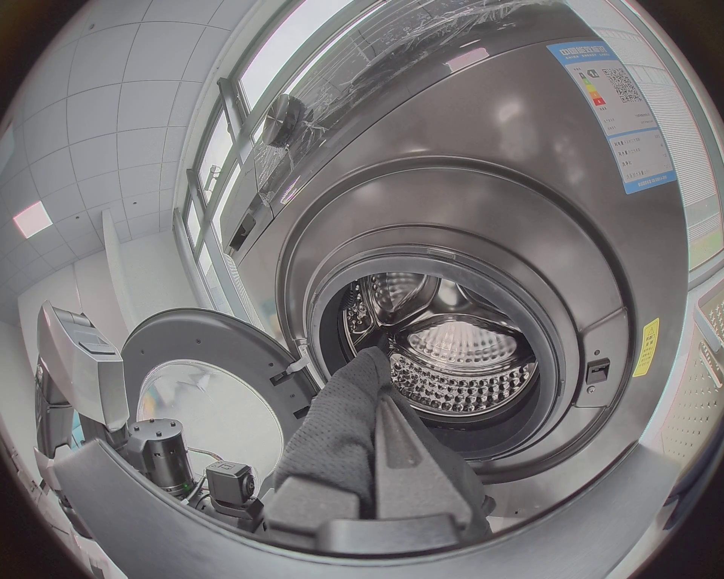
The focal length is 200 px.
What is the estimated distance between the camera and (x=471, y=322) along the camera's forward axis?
43.2cm

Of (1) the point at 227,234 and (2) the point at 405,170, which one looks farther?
(1) the point at 227,234

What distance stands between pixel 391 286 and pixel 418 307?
0.302 feet

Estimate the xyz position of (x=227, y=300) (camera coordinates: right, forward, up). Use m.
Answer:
(-1.842, 2.344, -0.158)

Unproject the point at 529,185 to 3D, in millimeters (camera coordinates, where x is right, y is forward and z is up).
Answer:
(106, 91, 66)

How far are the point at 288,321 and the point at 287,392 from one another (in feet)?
0.40

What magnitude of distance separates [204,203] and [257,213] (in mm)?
3052

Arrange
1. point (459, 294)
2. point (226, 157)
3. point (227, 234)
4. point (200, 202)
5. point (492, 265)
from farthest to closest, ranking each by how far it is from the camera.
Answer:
point (200, 202), point (226, 157), point (459, 294), point (227, 234), point (492, 265)

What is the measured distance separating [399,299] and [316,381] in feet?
1.00

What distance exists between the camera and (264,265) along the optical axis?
28.6 centimetres

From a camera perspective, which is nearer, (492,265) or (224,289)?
(492,265)

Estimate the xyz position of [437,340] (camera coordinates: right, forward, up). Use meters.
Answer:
(0.206, 0.505, -0.141)

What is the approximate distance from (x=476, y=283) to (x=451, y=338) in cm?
40.1

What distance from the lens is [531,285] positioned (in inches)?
4.52

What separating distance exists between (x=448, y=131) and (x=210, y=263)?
11.260 feet

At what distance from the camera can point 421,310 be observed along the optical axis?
0.49 metres

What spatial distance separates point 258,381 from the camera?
0.28m

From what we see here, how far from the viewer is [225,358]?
0.884ft

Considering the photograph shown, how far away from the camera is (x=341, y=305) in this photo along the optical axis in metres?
0.30

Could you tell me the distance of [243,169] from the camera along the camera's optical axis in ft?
0.80

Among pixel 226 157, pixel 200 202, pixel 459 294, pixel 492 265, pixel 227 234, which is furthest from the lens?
pixel 200 202

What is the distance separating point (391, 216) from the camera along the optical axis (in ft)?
0.52

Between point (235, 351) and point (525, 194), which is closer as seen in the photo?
point (525, 194)
